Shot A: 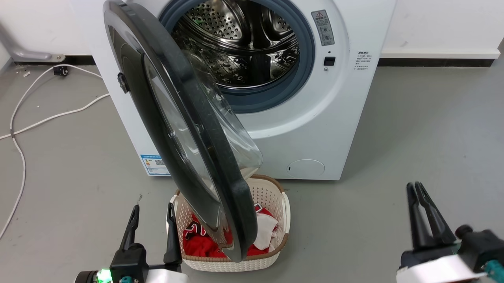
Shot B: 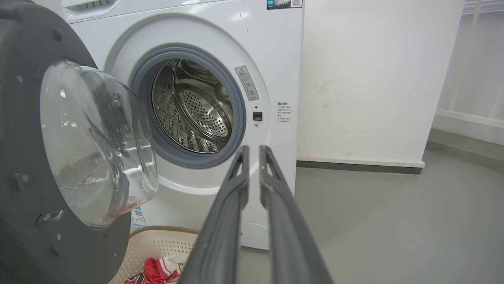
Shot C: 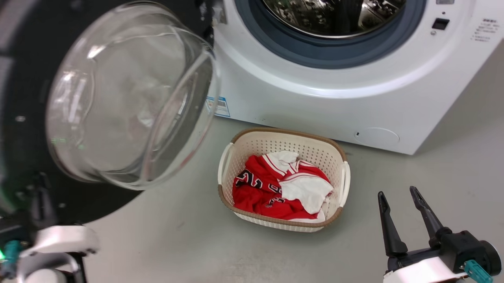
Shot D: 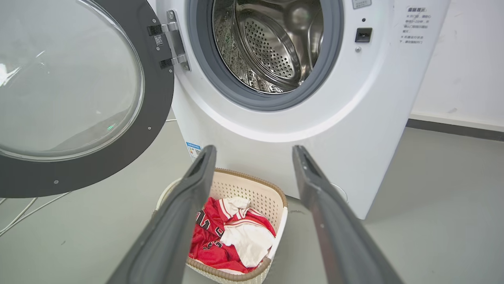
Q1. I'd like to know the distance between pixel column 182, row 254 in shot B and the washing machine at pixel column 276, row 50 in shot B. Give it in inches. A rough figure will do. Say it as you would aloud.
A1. Twenty-five inches.

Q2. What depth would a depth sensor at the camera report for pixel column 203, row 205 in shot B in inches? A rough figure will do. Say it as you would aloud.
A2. Twenty-four inches.

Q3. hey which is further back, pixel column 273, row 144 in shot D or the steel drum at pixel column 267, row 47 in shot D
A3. The steel drum at pixel column 267, row 47 in shot D.

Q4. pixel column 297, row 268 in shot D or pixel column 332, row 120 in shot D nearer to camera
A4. Pixel column 332, row 120 in shot D.

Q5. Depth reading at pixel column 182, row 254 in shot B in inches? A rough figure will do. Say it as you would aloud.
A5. Twenty-three inches.

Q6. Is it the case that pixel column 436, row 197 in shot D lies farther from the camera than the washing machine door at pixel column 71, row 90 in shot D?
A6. Yes.

